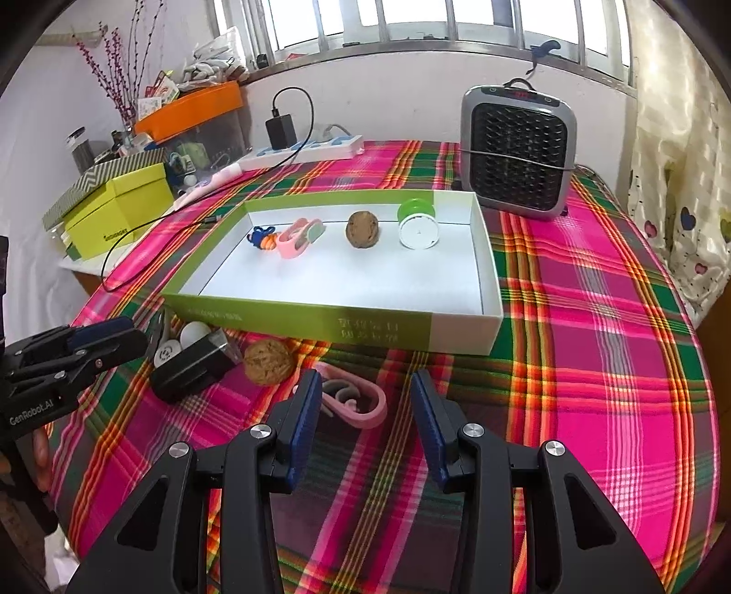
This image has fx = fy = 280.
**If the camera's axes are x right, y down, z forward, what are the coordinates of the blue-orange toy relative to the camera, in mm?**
(-95, -65, 250)

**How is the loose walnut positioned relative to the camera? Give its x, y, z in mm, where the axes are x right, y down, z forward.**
(-52, 31, 148)

